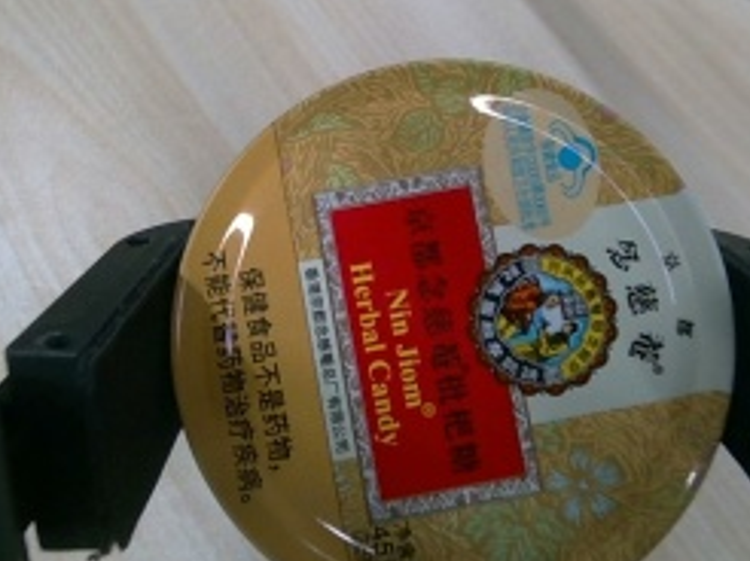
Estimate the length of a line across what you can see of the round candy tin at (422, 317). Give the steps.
Real size ≈ 5.9 cm
Edges: (178, 317), (730, 317)
Apparent size = 730 - 178 = 552 px
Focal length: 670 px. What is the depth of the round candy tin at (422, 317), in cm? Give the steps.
Depth = focal length · real size / apparent size = 670 · 5.9 / 552 = 7.2 cm
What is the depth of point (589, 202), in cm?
7.0
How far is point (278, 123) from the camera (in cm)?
7.2
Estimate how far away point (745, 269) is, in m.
0.076
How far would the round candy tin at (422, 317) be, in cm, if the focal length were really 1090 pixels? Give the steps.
Depth = focal length · real size / apparent size = 1090 · 5.9 / 552 = 11.7 cm
